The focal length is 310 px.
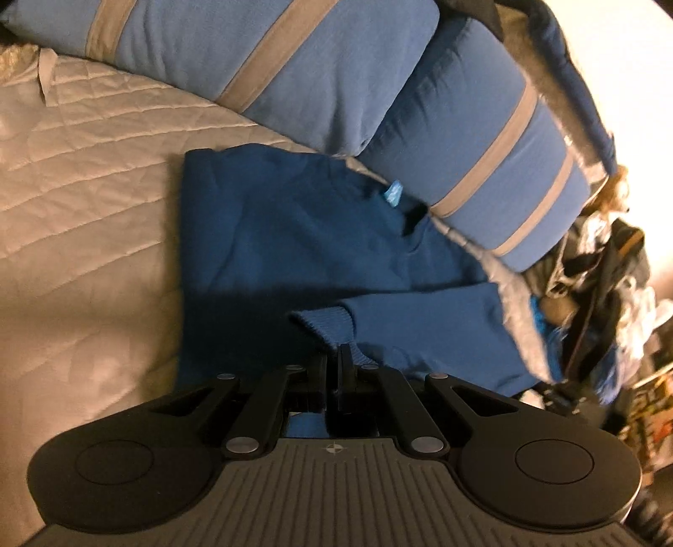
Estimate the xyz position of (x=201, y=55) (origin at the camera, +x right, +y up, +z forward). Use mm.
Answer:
(-141, 239, 243)

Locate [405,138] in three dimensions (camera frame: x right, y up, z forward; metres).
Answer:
(0.099, 0.199, 0.393)

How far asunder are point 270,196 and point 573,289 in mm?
755

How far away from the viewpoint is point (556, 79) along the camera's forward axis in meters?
0.391

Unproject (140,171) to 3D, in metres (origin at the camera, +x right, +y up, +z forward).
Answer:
(-0.166, 0.094, 0.217)

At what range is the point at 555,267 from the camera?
612 millimetres

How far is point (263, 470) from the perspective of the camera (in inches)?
2.03

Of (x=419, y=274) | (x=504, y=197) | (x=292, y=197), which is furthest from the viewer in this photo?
(x=504, y=197)

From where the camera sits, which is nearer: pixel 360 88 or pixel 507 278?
pixel 360 88

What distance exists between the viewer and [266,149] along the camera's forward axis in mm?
282

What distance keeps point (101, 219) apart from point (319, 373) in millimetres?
197

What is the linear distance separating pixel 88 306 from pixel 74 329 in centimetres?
1.8

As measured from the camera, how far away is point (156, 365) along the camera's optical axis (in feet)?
0.538

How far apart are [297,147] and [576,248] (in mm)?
698

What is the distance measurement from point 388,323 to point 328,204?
0.452 feet

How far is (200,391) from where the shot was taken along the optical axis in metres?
0.082

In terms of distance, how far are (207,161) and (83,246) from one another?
124 millimetres

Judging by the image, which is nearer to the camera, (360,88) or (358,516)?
(358,516)

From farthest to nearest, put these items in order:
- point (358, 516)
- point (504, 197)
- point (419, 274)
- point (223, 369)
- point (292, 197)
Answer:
point (504, 197) → point (419, 274) → point (292, 197) → point (223, 369) → point (358, 516)

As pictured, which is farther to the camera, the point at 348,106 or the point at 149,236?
the point at 348,106

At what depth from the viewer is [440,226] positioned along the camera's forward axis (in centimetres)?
51.0

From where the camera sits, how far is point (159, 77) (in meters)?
0.257

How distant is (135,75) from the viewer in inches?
9.60
